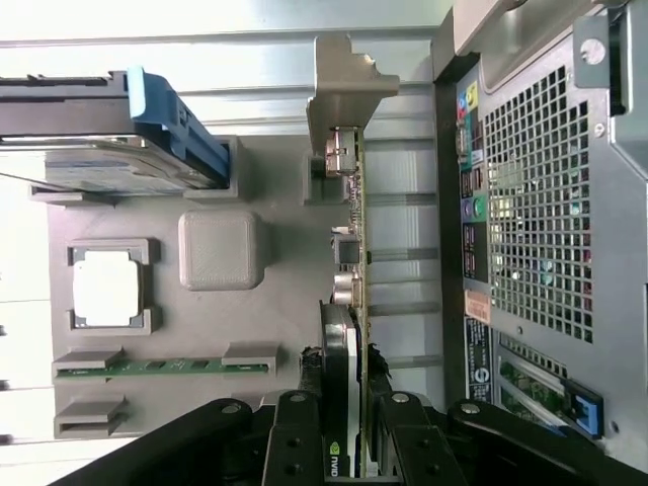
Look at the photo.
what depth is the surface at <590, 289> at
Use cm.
Approximately 15.5 cm.

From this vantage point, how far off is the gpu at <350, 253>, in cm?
Approximately 14.4 cm.

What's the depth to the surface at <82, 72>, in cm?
Approximately 28.5 cm.

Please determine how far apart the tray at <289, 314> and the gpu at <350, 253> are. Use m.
Approximately 0.155 m.

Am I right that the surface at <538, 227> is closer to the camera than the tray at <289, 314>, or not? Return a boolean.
True

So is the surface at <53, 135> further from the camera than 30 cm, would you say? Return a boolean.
False

